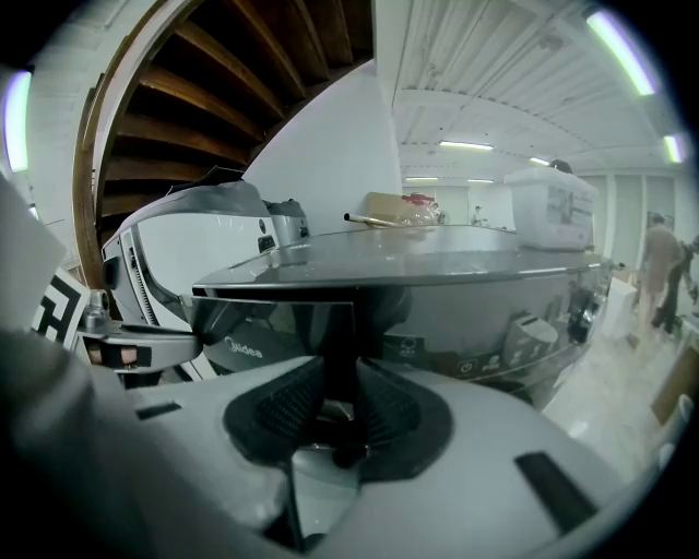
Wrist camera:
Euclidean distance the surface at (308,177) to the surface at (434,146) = 3.3 metres
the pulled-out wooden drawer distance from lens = not in view
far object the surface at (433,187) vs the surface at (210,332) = the surface at (433,187)
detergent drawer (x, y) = (274,329)
